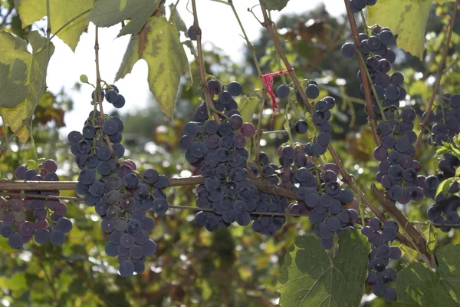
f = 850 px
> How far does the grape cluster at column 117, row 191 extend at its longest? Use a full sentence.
Taking its longest dimension, the grape cluster at column 117, row 191 measures about 152 mm.
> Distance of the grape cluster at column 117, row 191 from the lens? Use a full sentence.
The grape cluster at column 117, row 191 sits 773 mm from the camera.
